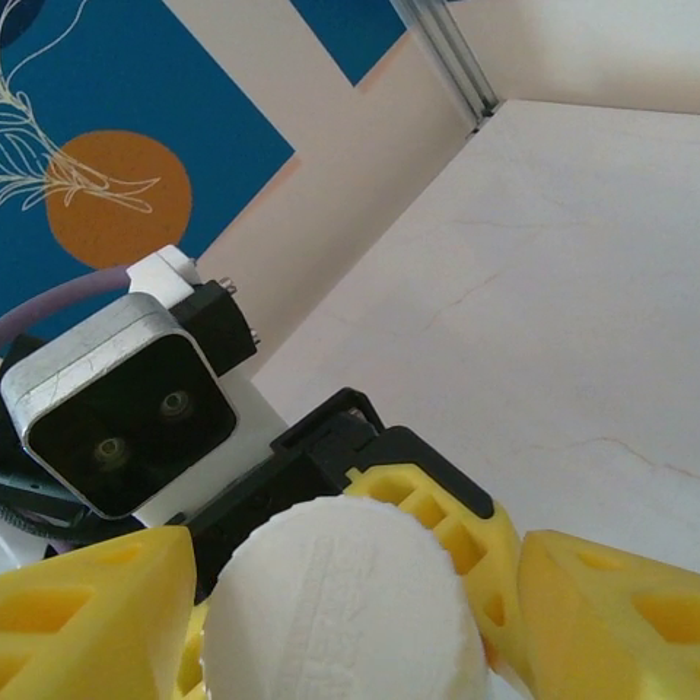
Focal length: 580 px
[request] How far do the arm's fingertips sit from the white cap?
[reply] 1.2 cm
